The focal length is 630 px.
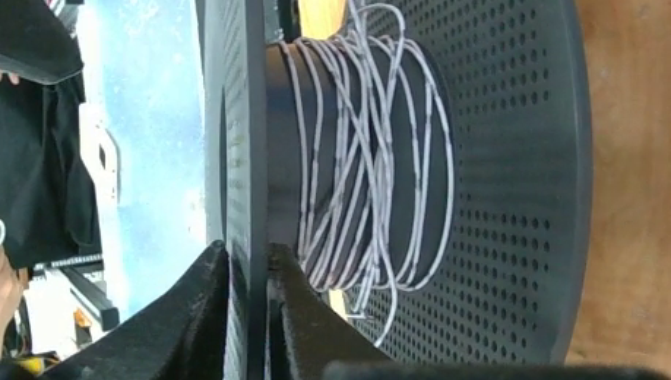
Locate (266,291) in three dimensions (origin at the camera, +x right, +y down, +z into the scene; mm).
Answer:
(-13, 18, 114)

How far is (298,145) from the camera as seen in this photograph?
0.17 meters

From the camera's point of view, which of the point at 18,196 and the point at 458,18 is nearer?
the point at 458,18

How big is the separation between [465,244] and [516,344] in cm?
3.0

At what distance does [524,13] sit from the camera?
0.476 ft

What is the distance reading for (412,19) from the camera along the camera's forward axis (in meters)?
0.20

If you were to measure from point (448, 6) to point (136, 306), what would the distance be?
0.64m

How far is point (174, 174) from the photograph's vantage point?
1.775ft

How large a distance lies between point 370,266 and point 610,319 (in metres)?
0.08

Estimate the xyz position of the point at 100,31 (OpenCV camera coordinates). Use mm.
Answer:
(-279, -188, 717)

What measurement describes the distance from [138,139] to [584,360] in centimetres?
51.6

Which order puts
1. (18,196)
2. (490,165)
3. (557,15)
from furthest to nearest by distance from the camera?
(18,196) → (490,165) → (557,15)

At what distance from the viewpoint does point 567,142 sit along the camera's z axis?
0.13 meters

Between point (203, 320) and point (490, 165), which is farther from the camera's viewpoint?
point (490, 165)

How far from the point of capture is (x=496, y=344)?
157 millimetres

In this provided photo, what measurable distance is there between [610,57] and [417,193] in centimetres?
7.2

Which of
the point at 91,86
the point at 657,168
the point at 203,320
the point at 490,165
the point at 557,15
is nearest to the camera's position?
the point at 203,320

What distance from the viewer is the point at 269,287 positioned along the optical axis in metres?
0.12

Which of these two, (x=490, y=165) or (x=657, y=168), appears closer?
(x=490, y=165)

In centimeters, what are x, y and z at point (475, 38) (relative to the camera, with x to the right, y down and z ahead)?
(3.6, -3.9, 16.4)

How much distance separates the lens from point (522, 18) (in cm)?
14.7

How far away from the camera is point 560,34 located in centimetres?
13.4

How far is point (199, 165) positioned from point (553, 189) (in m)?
0.38
